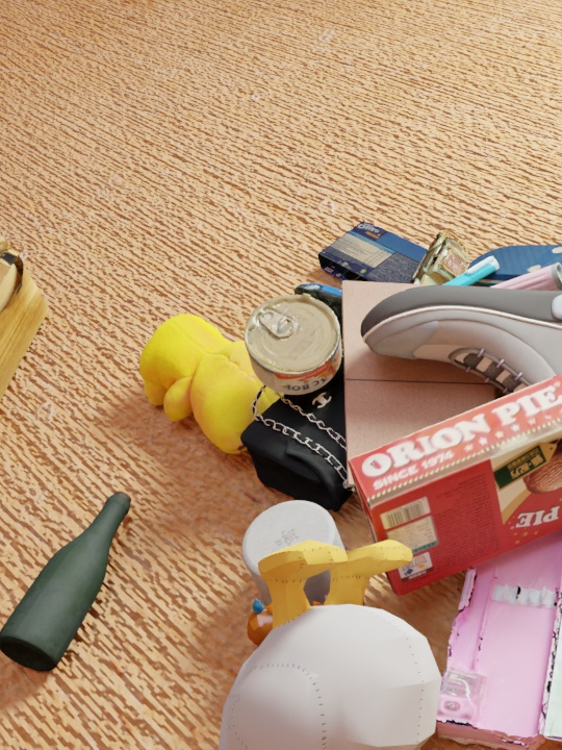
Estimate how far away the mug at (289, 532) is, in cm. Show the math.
Edge pixels: (309, 501), (309, 601)
True size ≈ 8.5 cm
Size in pixels = 601 - 501 = 100 px
Focal length ≈ 950 px
Distance = focal length * true size / size in pixels = 950 * 8.5 / 100 = 80.8 cm
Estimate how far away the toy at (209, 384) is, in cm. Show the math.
Edge pixels: (141, 352), (253, 419)
True size ≈ 13.5 cm
Size in pixels = sqrt((253 - 141)^2 + (419 - 352)^2) = 131 px
Distance = focal length * true size / size in pixels = 950 * 13.5 / 131 = 97.9 cm
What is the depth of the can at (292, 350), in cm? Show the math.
Edge pixels: (294, 294), (294, 395)
True size ≈ 9.2 cm
Size in pixels = 395 - 294 = 101 px
Distance = focal length * true size / size in pixels = 950 * 9.2 / 101 = 86.5 cm
